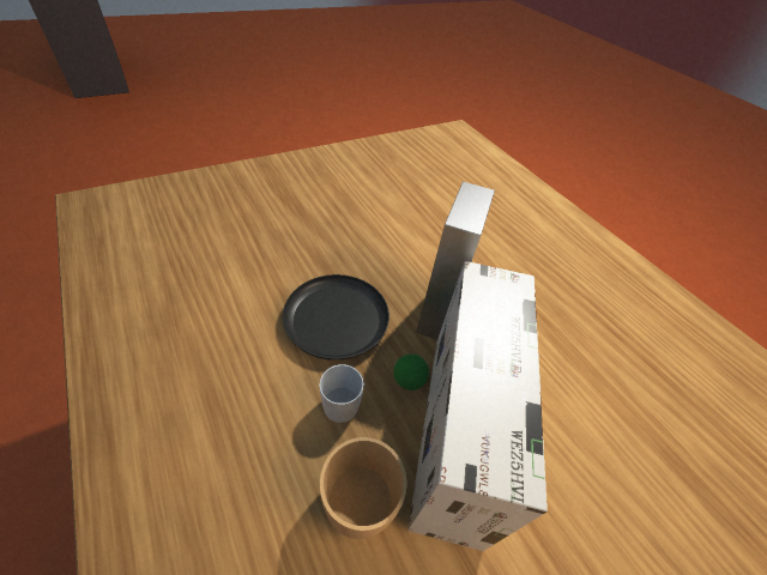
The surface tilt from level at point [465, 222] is 0 degrees.
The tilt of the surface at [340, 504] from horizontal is 0 degrees.
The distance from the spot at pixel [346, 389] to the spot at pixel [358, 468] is 3.7 inches.
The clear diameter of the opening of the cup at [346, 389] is 1.9 inches.
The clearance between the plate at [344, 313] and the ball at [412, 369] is 1.5 inches.
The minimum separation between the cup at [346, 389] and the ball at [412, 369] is 1.9 inches.
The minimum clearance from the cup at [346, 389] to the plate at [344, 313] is 1.3 inches.
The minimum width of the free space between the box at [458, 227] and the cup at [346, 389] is 5.1 inches.
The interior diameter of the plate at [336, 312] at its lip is 5.8 inches.
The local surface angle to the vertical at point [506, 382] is 90 degrees.
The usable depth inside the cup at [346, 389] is 2.0 inches.
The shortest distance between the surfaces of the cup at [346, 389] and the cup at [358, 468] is 1.7 inches.
